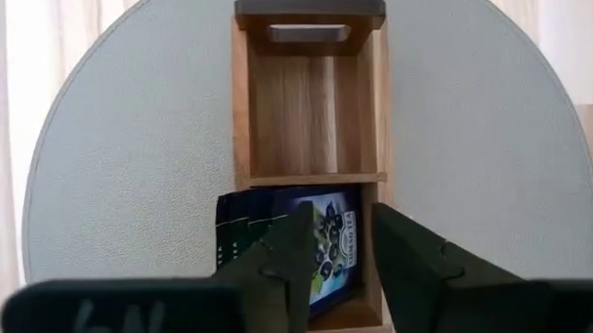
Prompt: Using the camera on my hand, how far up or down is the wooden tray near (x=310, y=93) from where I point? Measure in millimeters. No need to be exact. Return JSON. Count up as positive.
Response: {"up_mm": 29}

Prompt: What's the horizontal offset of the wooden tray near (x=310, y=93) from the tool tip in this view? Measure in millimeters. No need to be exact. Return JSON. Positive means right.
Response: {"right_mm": -14}

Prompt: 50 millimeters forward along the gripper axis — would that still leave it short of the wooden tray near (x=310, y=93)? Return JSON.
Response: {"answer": true}

